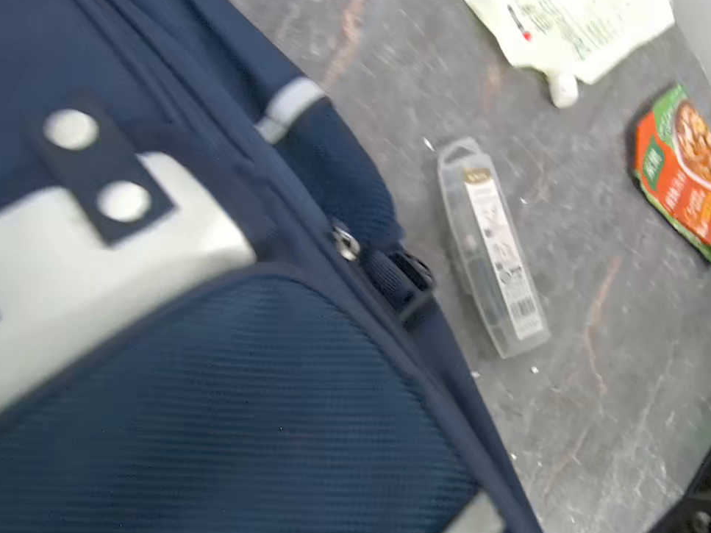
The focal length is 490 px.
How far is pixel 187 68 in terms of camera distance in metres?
0.21

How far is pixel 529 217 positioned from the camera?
0.35 m

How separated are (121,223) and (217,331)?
54 mm

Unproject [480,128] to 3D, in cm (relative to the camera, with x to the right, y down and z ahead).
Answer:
(9.4, -9.4, 35.9)

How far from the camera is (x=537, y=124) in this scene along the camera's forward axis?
1.235 ft

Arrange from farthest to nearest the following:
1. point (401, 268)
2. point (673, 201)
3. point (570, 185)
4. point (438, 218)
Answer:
1. point (673, 201)
2. point (570, 185)
3. point (438, 218)
4. point (401, 268)

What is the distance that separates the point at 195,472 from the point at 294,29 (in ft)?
0.89

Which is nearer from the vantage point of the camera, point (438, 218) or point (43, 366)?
point (43, 366)

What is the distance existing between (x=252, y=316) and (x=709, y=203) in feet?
1.44

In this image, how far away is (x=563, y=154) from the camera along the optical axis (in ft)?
1.24

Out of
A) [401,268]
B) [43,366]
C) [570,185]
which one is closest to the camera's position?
[43,366]

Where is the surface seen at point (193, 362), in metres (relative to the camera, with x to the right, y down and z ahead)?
(-0.044, 0.026, 0.146)

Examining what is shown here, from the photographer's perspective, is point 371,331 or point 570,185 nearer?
point 371,331

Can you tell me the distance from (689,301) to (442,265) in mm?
242

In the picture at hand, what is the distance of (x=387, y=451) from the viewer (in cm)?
13.1

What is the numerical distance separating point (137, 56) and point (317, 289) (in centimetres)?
11.7

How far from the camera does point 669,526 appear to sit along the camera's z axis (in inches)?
5.62

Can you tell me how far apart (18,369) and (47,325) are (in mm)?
13

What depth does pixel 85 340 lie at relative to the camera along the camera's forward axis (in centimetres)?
16.2

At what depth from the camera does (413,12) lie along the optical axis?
36.2 cm

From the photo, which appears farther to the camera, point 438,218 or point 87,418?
point 438,218

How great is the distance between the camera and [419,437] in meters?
0.13

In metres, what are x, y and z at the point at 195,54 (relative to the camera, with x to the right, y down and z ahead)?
(-0.066, -0.085, 0.233)
